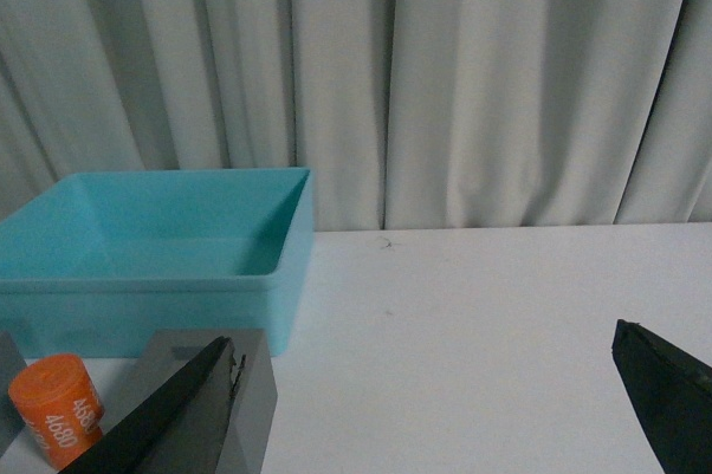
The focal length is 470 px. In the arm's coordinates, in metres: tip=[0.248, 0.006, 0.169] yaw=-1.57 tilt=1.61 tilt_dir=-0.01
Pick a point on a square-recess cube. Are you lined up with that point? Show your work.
Square-recess cube: pixel (243, 419)
Spot straight below the gripper: below the picture
Error right in the picture ~ -0.097 m
Error up in the picture ~ 0.143 m
Picture right, in the arm's axes = (cos(yaw), sin(yaw)) = (cos(-1.57), sin(-1.57)) = (0.001, -1.000)
Picture up, in the arm's axes = (-sin(yaw), cos(yaw)) = (1.000, 0.001)
Move = error right * picture right + error up * picture up = -0.097 * (0.001, -1.000) + 0.143 * (1.000, 0.001) = (0.143, 0.097) m
New position = tip + move = (0.248, 0.006) + (0.143, 0.097) = (0.391, 0.103) m
Length of the move = sqrt(0.143**2 + 0.097**2) = 0.173 m
Lined up (within 0.02 m)? 0.173 >= 0.02, so no
